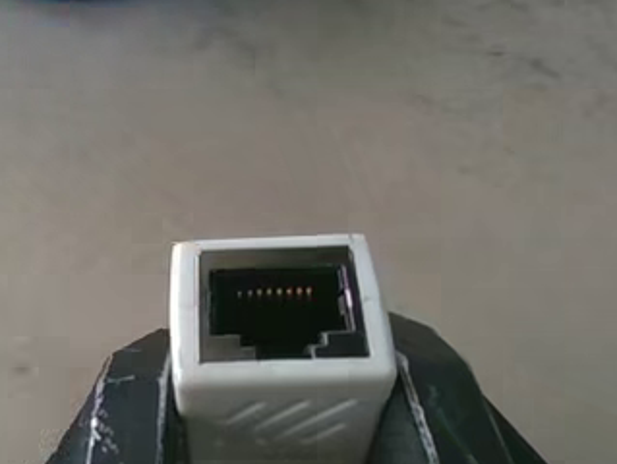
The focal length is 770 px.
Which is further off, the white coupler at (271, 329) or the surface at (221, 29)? the surface at (221, 29)
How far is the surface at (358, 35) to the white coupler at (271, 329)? 0.127 metres
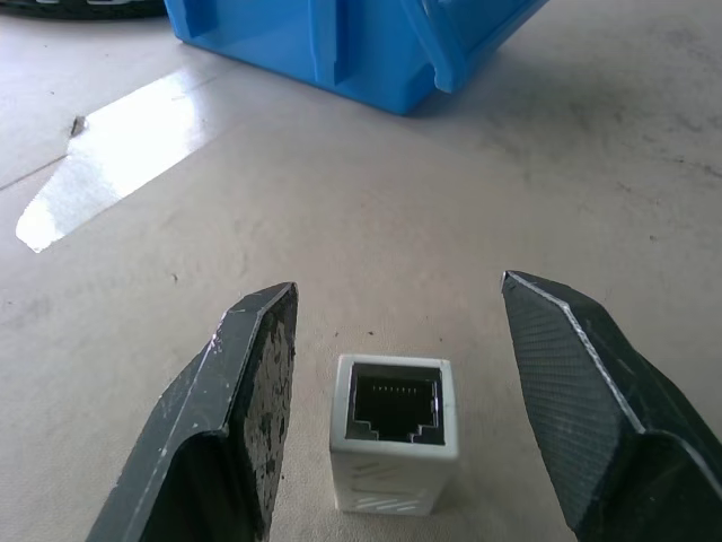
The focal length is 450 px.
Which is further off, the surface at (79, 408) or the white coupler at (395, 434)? the surface at (79, 408)
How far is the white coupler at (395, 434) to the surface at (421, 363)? 0.013 metres
